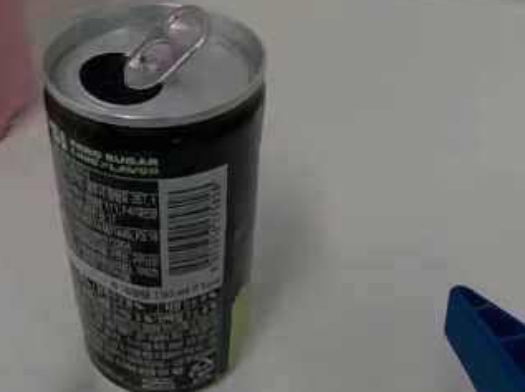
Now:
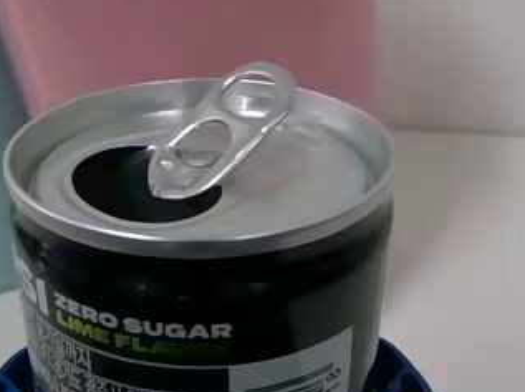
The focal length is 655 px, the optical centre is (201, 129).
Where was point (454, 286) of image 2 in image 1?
hidden
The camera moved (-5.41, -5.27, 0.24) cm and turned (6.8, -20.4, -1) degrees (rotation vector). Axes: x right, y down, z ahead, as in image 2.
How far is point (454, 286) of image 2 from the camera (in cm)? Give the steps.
In image 1: hidden, so can't triangulate
Estimated depth ≈ 31.3 cm
